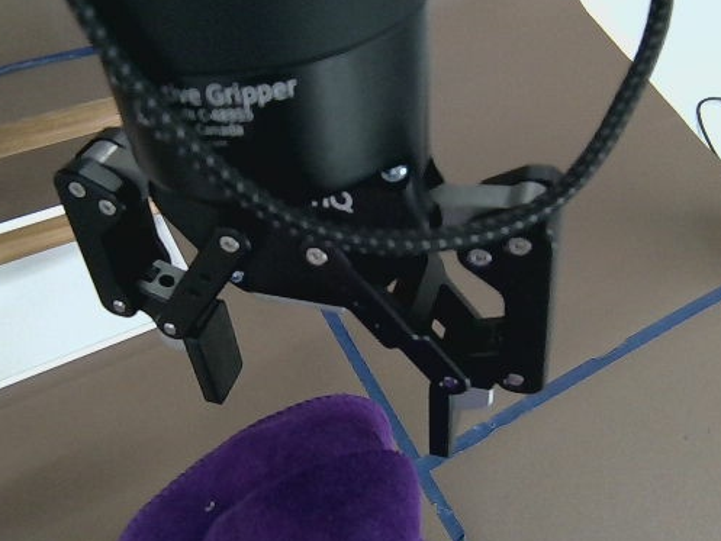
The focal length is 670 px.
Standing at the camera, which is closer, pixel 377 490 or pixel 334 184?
pixel 334 184

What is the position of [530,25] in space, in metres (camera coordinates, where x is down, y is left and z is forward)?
(-0.236, -0.163, 0.664)

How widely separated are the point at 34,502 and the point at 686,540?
1.343ft

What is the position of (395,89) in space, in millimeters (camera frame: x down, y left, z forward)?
(-36, -7, 136)

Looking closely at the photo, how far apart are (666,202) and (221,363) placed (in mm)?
494

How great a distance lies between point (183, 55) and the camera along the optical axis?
12.1 centimetres

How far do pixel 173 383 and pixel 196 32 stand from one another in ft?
1.092

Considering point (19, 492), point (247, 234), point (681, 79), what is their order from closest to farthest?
1. point (247, 234)
2. point (19, 492)
3. point (681, 79)

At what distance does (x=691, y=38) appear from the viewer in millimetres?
872

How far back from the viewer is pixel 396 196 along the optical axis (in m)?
0.146

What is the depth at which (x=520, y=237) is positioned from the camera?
0.489 feet

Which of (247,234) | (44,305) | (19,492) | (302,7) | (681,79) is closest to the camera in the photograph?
(302,7)

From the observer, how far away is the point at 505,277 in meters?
0.161

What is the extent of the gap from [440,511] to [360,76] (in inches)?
13.71

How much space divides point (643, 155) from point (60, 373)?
509 mm

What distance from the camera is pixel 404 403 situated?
1.464 ft

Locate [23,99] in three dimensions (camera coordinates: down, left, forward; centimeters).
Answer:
(-12.8, 25.1, 49.3)

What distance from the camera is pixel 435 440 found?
212 millimetres

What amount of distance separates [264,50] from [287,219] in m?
0.032

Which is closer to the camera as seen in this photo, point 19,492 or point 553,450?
point 19,492

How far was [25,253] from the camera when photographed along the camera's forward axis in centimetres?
33.5

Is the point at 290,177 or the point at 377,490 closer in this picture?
the point at 290,177

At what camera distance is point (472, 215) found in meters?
0.150
